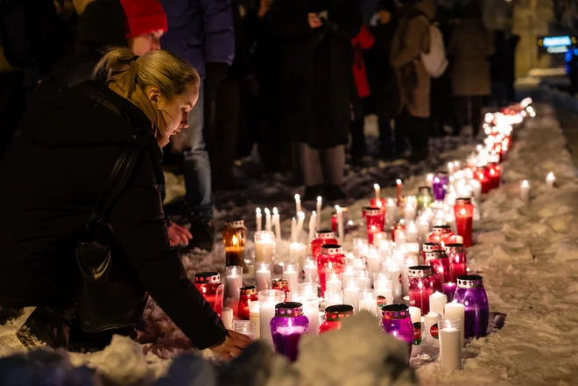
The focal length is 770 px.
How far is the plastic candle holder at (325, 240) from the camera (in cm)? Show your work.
Opposite edges: (311, 249), (334, 232)
Physical span: about 18.0 cm
Apparent span = sqrt((334 - 311)^2 + (249 - 232)^2) = 29 px
Distance = focal length * physical span / apparent span = 770 * 18.0 / 29 = 477.9 cm
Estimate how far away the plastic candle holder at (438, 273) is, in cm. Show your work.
Opposite edges: (436, 250), (445, 293)
Physical span: about 23.6 cm
Apparent span = sqrt((445 - 436)^2 + (293 - 250)^2) = 44 px
Distance = focal length * physical span / apparent span = 770 * 23.6 / 44 = 413.0 cm
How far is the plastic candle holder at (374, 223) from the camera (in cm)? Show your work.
Opposite edges: (365, 207), (372, 243)
Physical span: about 26.3 cm
Apparent span = sqrt((372 - 365)^2 + (243 - 207)^2) = 37 px
Distance = focal length * physical span / apparent span = 770 * 26.3 / 37 = 547.3 cm
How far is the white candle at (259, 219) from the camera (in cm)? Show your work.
Opposite edges: (258, 207), (258, 231)
Physical span: about 17.5 cm
Apparent span = 231 - 207 = 24 px
Distance = focal length * physical span / apparent span = 770 * 17.5 / 24 = 561.5 cm
